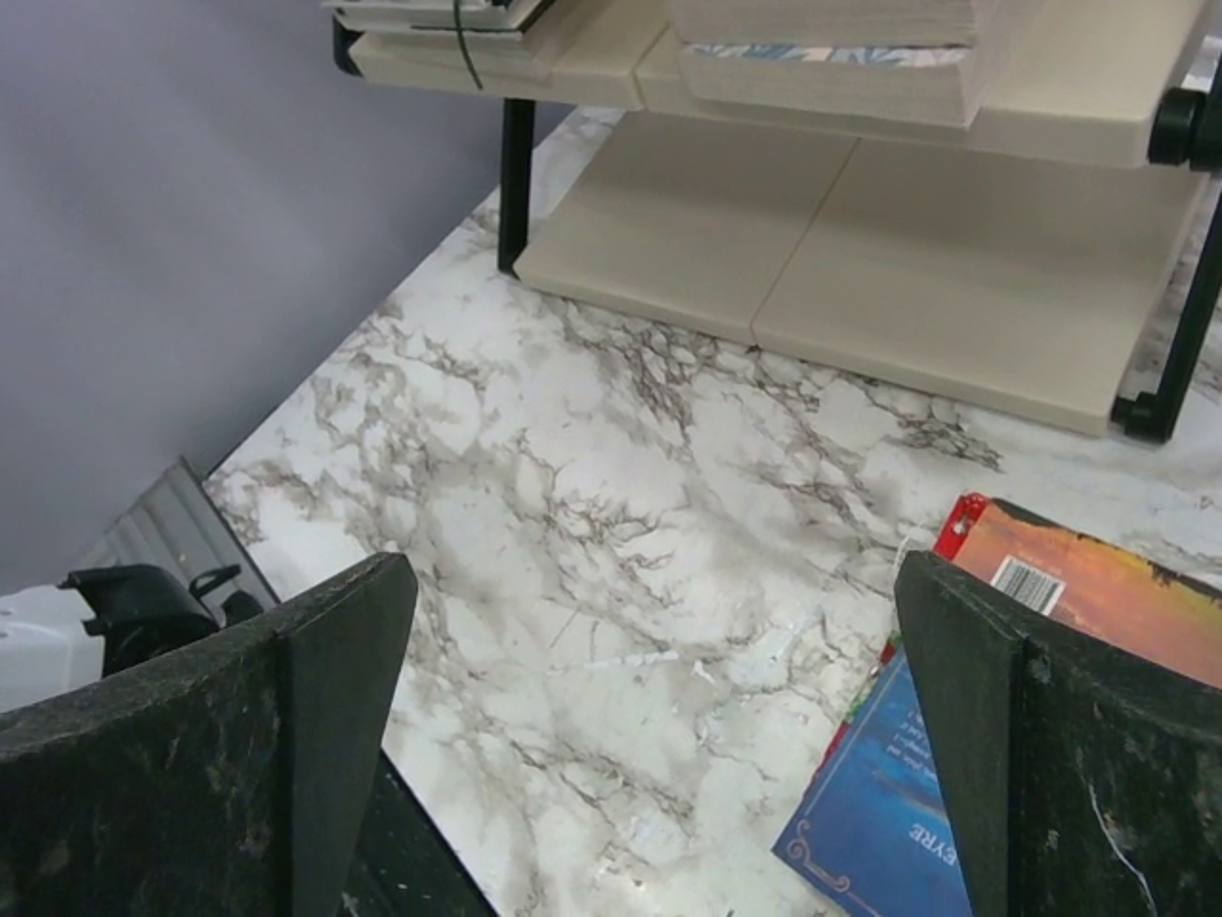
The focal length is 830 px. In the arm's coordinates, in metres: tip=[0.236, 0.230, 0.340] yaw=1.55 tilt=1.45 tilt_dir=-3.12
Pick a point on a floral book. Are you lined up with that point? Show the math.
Floral book: at (863, 841)
Going straight down, the gripper lands at: (883, 819)
Offset right in the image ≈ -0.010 m
Offset up in the image ≈ -0.008 m
Image right, in the arm's axes = (cos(yaw), sin(yaw)) = (cos(1.55), sin(1.55)) = (0.021, 1.000)
Image up, in the arm's axes = (-sin(yaw), cos(yaw)) = (-1.000, 0.021)
Move = offset right * image right + offset up * image up = -0.010 * (0.021, 1.000) + (-0.008) * (-1.000, 0.021) = (0.008, -0.010) m
New position = tip + move = (0.236, 0.230) + (0.008, -0.010) = (0.244, 0.220) m
Distance to move = sqrt(0.008^2 + (-0.010)^2) = 0.013 m
Lined up (within 0.02 m)? 0.013 < 0.02, so yes
